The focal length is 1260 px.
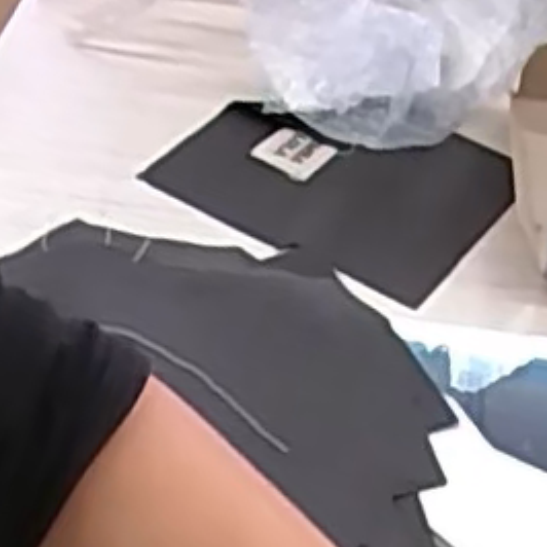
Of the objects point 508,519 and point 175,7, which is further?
point 175,7

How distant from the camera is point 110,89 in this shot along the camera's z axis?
27.51 inches

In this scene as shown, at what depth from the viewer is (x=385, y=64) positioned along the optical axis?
62.9cm

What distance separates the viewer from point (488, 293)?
0.615 metres

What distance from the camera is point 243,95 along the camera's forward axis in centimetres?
69.7

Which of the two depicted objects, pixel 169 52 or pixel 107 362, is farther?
pixel 169 52

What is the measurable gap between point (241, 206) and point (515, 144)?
169 mm

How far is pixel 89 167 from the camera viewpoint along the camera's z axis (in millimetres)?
651

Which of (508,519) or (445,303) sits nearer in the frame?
(508,519)

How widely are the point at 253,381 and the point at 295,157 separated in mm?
195

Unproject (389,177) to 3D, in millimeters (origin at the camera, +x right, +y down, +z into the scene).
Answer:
(63, -52, 676)

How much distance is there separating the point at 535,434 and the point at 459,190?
18.2cm

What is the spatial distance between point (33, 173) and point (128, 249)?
0.330 ft

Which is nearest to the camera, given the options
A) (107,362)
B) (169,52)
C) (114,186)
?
(107,362)

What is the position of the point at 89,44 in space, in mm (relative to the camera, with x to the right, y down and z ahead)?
(-107, -134, 732)

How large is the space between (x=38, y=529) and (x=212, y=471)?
0.152 feet

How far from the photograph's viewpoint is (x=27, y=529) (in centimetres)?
32.7

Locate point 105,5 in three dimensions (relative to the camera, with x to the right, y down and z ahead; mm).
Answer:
(-100, -160, 748)

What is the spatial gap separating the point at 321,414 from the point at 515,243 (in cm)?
17.6

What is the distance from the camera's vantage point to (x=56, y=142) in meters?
0.660

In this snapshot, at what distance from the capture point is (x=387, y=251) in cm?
62.0

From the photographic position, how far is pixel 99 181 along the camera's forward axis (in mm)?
645

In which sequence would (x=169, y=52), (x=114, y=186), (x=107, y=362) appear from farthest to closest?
(x=169, y=52)
(x=114, y=186)
(x=107, y=362)
